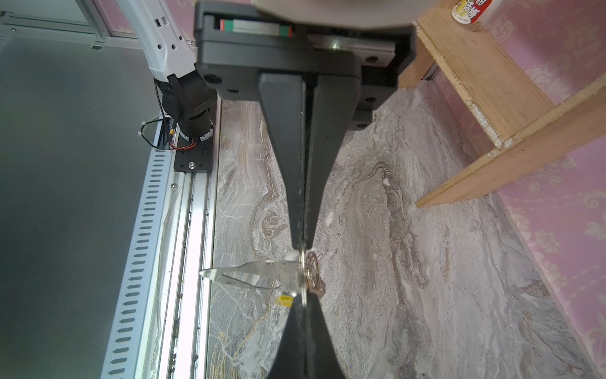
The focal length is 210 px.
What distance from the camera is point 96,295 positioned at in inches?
12.49

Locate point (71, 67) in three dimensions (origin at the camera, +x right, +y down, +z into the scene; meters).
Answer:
(-0.537, -0.252, 0.489)

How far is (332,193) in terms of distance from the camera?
0.476 metres

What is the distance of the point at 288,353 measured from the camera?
6.3 cm

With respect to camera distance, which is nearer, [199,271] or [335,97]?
[335,97]

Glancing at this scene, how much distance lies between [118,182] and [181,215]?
0.133 metres

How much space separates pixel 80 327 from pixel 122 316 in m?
0.050

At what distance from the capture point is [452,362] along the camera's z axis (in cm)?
37.0

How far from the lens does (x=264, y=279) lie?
0.373m

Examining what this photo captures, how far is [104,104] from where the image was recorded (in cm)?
46.3

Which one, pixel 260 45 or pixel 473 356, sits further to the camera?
pixel 473 356

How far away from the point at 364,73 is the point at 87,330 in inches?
17.96

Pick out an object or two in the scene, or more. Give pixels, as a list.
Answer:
- keyring (263,268)

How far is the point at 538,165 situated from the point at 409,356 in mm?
425

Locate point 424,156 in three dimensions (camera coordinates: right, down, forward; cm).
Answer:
(33.1, -7.3, 58.6)

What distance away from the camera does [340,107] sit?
95 millimetres

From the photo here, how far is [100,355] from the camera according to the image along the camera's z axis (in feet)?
0.951

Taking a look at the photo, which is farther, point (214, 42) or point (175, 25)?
point (175, 25)
